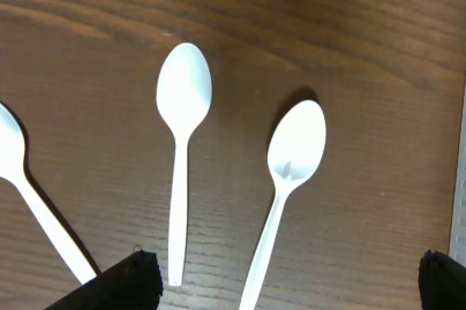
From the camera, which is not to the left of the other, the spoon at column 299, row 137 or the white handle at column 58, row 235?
the spoon
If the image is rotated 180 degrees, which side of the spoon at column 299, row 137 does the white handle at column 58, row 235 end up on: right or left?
right
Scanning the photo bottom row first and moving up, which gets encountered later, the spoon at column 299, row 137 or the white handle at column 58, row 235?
the spoon
